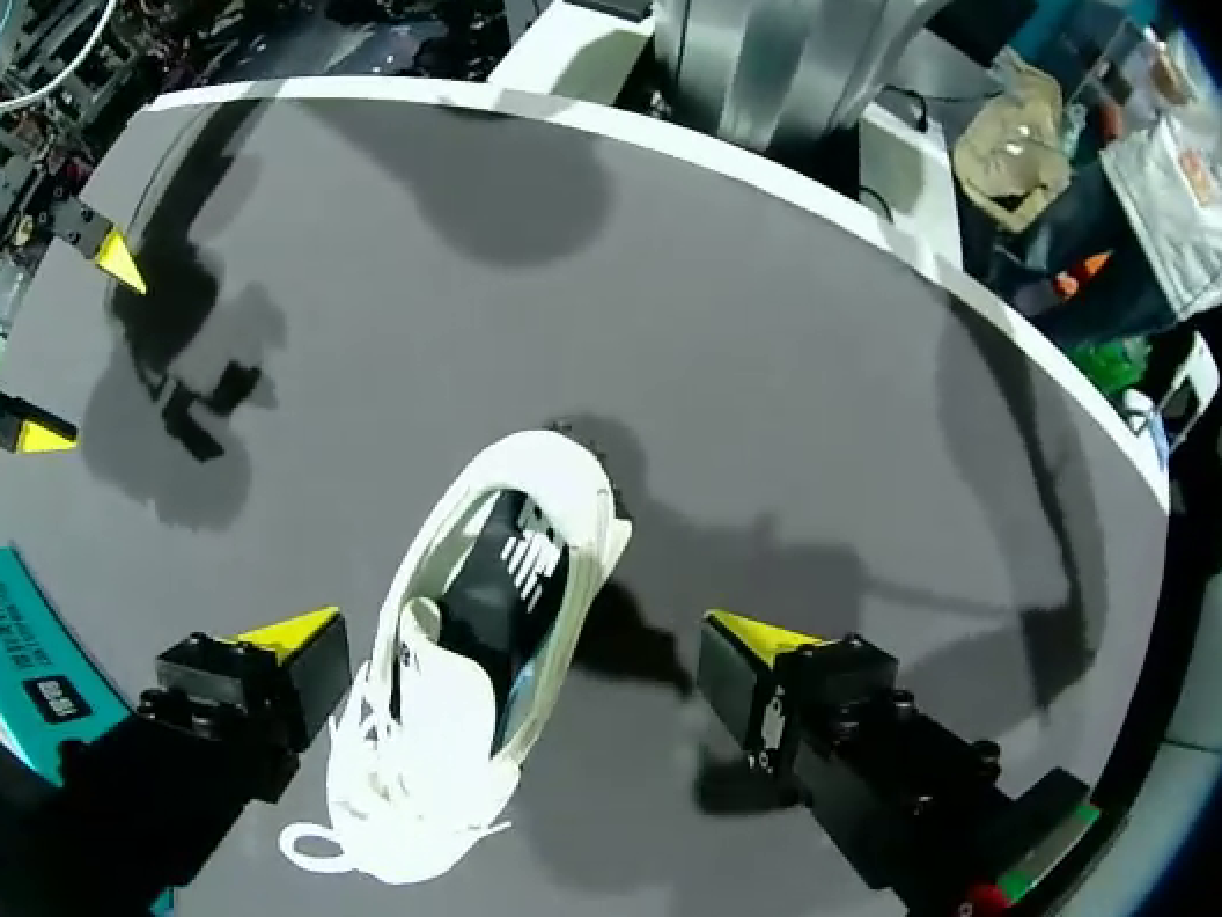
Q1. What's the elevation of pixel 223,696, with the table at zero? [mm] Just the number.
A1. 230

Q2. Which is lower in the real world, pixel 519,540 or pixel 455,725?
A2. pixel 519,540

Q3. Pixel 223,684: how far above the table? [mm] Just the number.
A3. 231

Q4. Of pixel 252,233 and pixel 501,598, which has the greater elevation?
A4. pixel 501,598

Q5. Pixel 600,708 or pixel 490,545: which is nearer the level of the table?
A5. pixel 600,708

